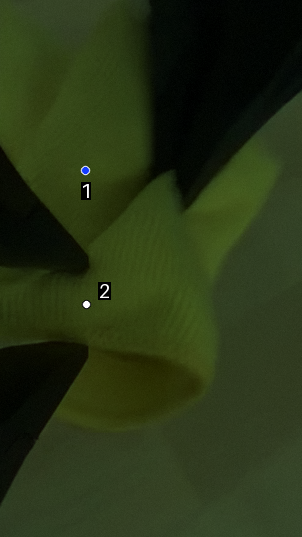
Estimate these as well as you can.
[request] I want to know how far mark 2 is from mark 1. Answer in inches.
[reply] Roughly 1.9 inches
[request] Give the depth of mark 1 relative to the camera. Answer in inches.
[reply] Roughly 5.2 inches
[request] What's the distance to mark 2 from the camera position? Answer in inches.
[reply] Roughly 4.2 inches
